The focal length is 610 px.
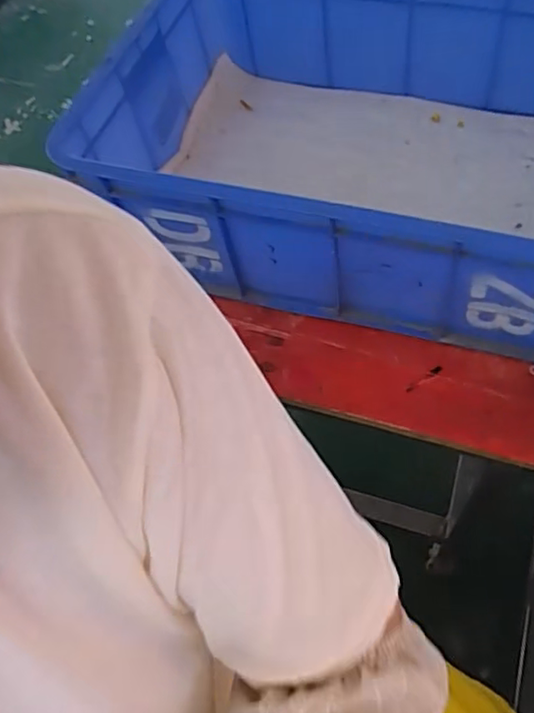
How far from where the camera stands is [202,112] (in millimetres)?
885

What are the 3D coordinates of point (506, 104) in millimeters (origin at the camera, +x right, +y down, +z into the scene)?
(349, -369, 824)

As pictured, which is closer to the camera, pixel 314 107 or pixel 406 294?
pixel 406 294

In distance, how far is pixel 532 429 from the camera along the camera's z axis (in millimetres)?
602

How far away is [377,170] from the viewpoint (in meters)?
0.835

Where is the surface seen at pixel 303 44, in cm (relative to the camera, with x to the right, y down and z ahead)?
(5.3, -45.6, 84.7)

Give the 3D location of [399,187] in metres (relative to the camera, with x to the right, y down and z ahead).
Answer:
(0.186, -0.239, 0.820)

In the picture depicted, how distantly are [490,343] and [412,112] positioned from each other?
0.390 meters

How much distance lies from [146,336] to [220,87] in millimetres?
822

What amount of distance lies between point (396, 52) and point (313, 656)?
0.786 m

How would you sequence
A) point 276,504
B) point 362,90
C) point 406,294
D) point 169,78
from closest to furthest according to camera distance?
point 276,504 < point 406,294 < point 169,78 < point 362,90

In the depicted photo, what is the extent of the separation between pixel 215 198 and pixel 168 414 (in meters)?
0.427

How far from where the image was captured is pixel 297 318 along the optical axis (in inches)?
28.11

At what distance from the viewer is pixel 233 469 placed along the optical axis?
0.708 ft

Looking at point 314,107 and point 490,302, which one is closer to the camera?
point 490,302

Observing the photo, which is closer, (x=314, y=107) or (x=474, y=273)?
(x=474, y=273)

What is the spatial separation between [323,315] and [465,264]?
0.649 ft

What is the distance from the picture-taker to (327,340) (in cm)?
69.8

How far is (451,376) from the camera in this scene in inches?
25.75

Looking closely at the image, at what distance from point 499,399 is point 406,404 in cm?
10.0

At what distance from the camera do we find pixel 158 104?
757mm

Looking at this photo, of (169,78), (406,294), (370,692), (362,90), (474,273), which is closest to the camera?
(370,692)

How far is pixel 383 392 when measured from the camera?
2.152ft
